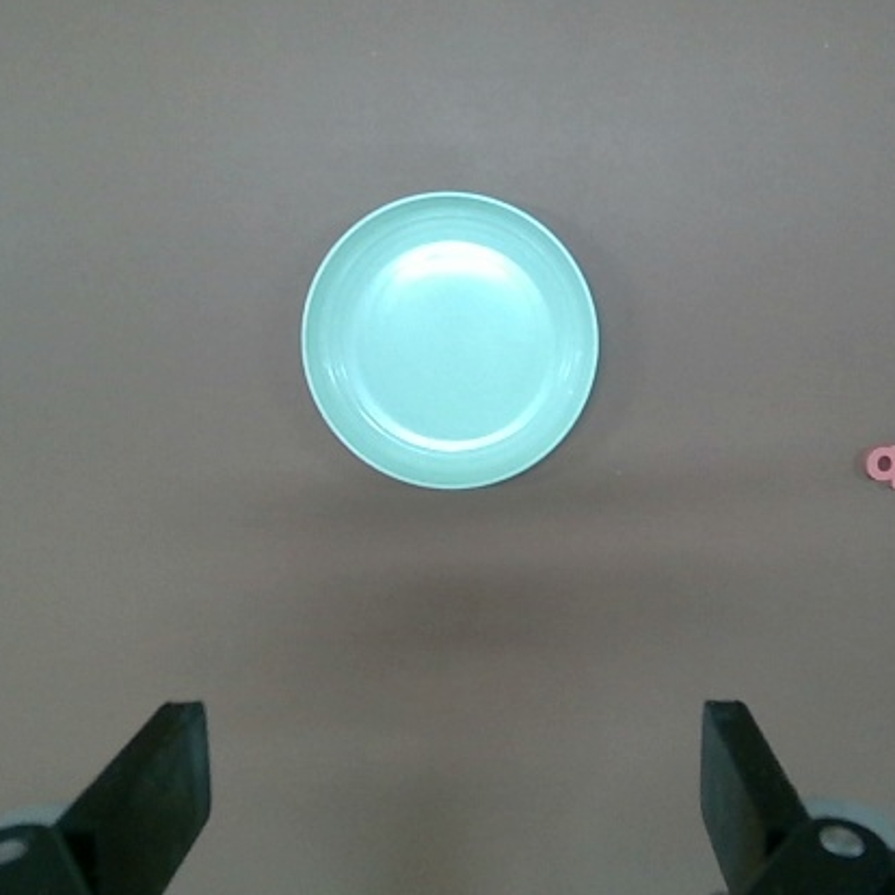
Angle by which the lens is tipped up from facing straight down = 11°
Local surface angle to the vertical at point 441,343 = 89°
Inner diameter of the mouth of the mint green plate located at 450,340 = 18.6 cm
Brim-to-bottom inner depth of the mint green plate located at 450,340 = 2.0 cm
